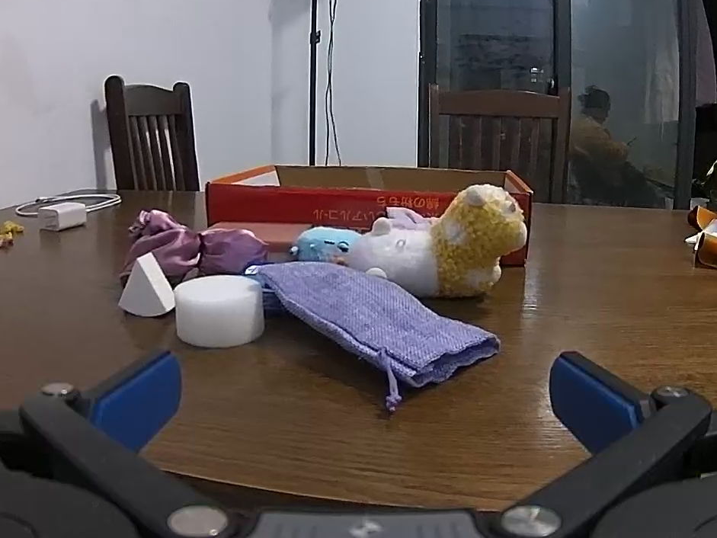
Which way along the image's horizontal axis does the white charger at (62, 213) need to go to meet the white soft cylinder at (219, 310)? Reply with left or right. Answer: right
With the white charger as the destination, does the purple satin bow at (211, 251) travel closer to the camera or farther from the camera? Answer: farther
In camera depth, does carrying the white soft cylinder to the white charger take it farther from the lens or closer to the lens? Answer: farther
